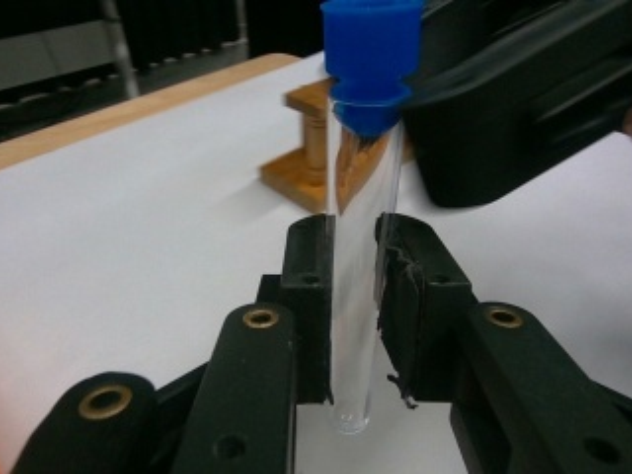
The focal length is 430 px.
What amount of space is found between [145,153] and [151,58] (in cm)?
212.6

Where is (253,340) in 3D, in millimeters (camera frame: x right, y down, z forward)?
(-10, 16, 66)

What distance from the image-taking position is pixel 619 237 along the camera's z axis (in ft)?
1.038

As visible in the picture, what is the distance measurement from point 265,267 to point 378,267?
206mm

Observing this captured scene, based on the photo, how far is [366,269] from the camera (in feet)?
0.265

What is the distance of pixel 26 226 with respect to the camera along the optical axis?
0.310 m

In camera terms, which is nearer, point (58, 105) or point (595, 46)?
point (595, 46)

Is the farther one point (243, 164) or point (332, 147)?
point (243, 164)

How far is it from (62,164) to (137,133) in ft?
0.253

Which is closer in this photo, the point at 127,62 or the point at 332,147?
the point at 332,147

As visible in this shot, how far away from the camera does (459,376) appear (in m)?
0.076

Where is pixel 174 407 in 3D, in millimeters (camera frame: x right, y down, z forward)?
(-22, 27, 67)

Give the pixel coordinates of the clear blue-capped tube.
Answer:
(362, 198)

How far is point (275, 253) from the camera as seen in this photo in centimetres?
29.2

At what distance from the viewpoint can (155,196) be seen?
34.1cm

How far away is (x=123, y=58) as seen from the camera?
1627 mm

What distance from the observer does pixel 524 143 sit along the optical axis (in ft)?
0.231

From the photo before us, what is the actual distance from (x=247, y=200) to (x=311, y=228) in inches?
9.94
